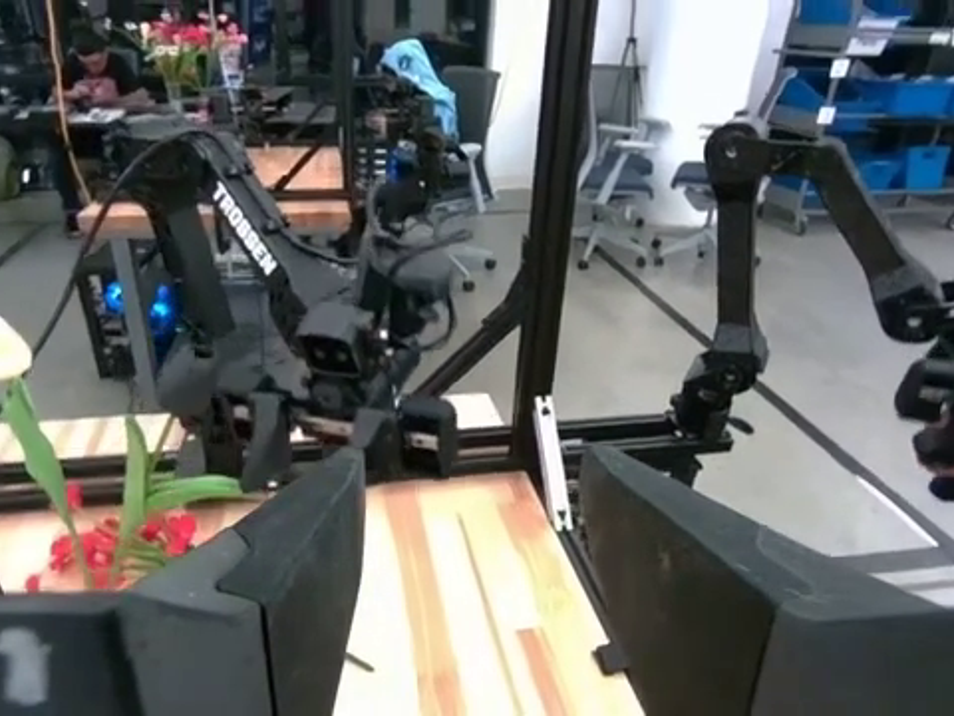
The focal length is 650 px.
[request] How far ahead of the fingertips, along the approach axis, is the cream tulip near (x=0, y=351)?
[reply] 11.9 inches
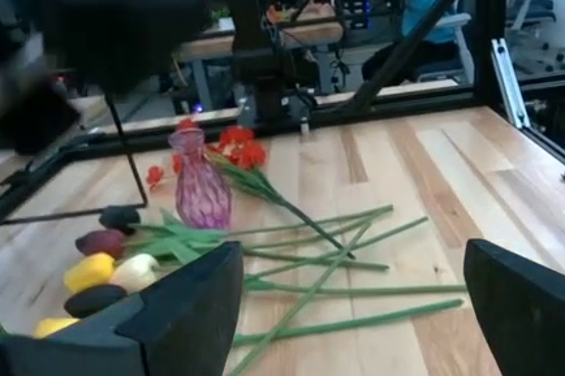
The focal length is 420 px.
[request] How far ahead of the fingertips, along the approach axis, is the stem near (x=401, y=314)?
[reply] 6.9 inches
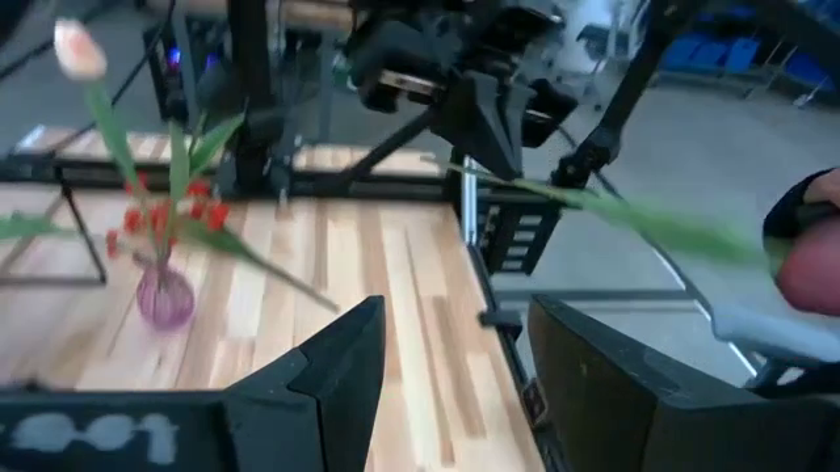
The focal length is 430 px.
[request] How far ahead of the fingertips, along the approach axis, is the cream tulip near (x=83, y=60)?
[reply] 12.1 inches
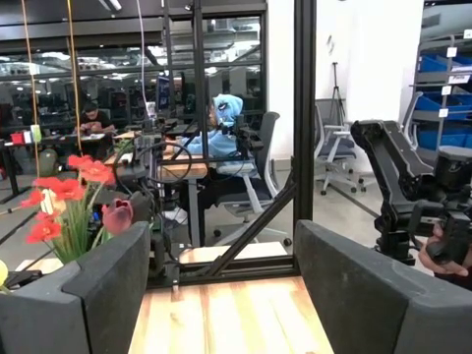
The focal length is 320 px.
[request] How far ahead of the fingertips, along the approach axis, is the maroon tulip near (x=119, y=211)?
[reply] 10.6 inches
